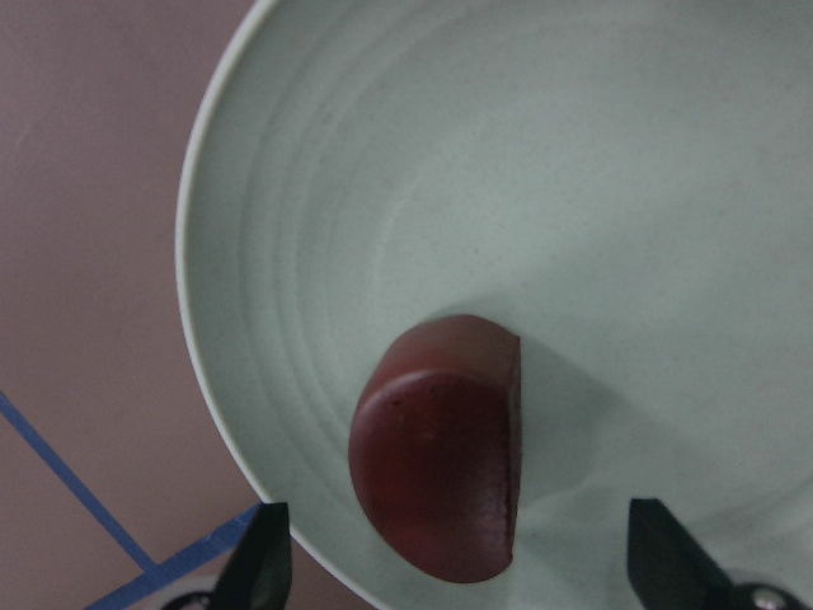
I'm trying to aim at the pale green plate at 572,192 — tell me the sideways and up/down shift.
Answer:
Right 2.5 cm, up 8.6 cm.
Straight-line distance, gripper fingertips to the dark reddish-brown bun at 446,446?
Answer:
About 4.1 cm.
